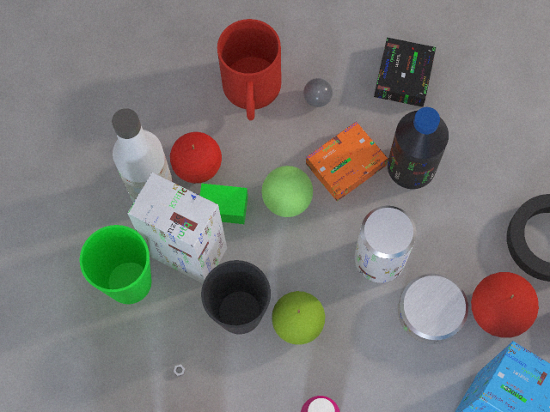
* **real distance the cup at pixel [236, 295] to the box at pixel [179, 227]:** 0.18 m
* **the spot at pixel [93, 249] distance from viewpoint:** 1.18 m
* **the cup at pixel [236, 295] depth:** 1.25 m
